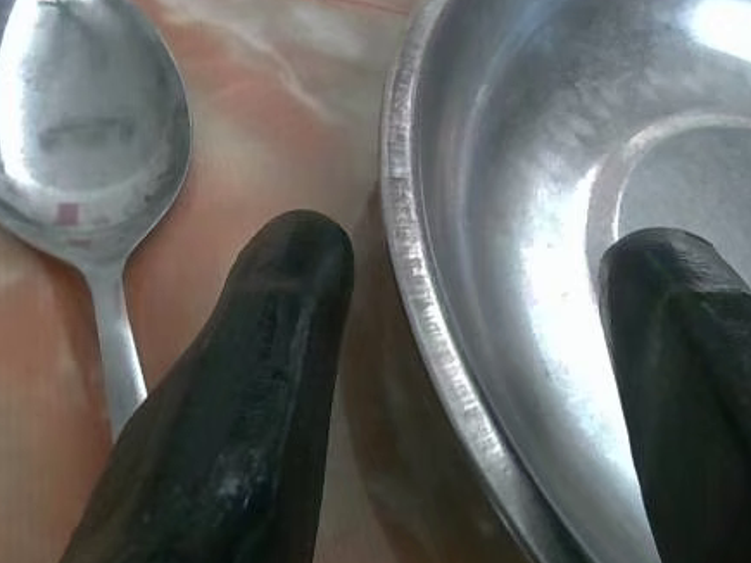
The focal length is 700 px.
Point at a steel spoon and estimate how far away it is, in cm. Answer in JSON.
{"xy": [69, 147], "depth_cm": 11.4}
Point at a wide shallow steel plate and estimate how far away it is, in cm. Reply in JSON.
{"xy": [682, 204], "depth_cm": 15.5}
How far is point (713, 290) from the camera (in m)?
0.079
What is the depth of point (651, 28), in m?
0.168
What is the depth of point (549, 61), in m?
0.155
